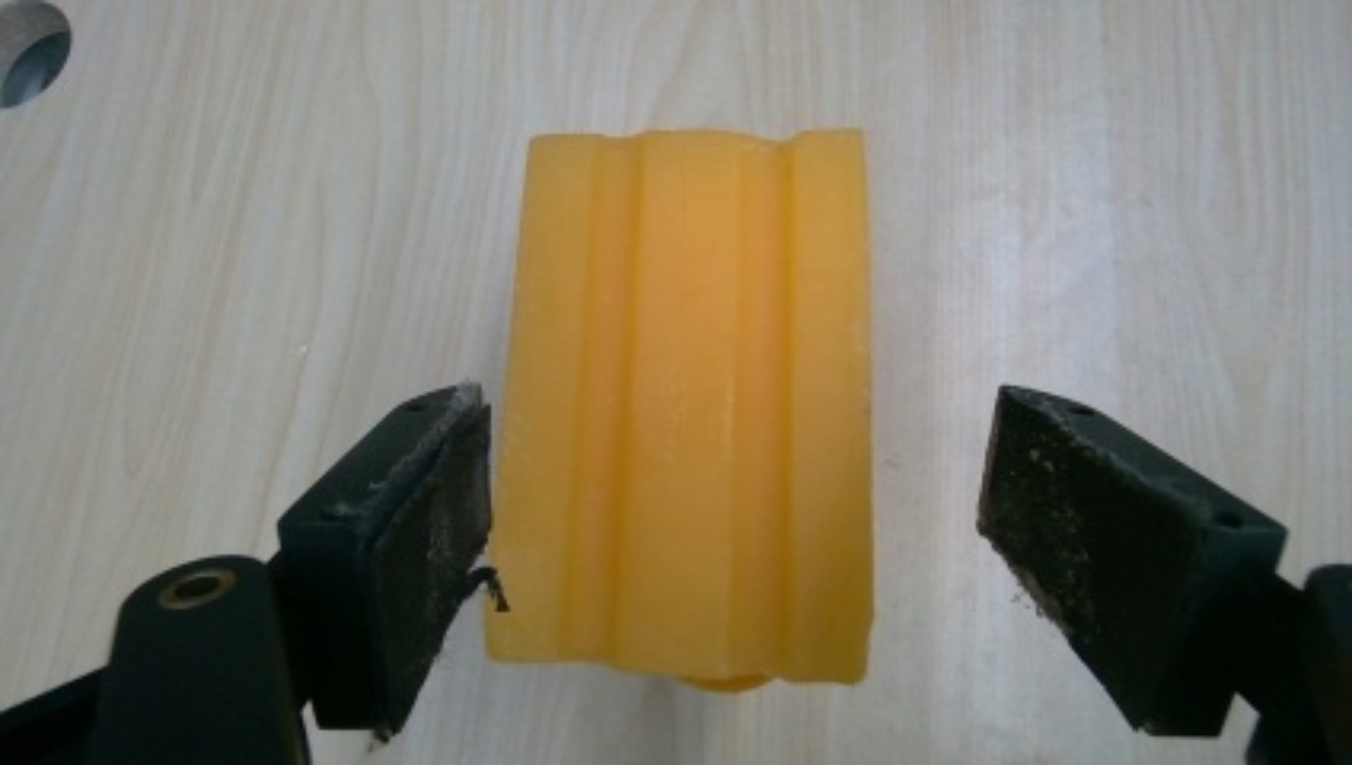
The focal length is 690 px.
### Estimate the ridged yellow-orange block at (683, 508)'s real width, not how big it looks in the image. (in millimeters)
~69 mm.

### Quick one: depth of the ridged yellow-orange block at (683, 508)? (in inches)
~5 in.

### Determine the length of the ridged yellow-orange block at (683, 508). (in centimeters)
~10 cm.

